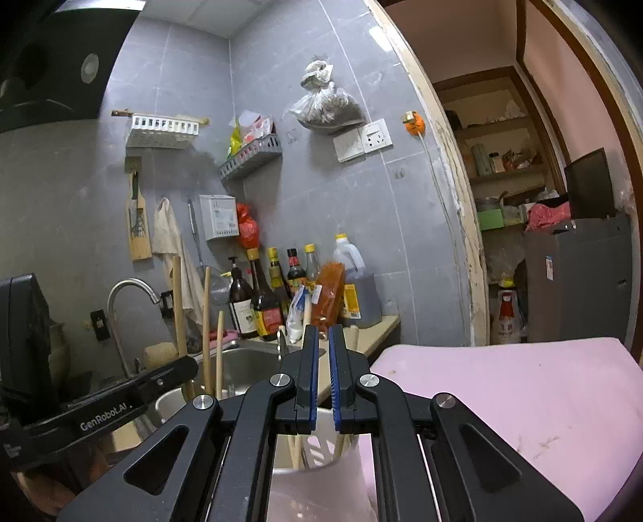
Which has the larger depth value, the spot at (227, 243) or the spot at (399, 271)?
spot at (227, 243)
How far is the spot at (363, 60) from where the picture was taken in millimetres? Leave out the unit.
566
Is it the spot at (276, 58) or the spot at (511, 194) that's farther from the camera?
spot at (511, 194)
From the viewpoint of this shot, is the spot at (200, 263) under 2000 mm away? Return a boolean.
True
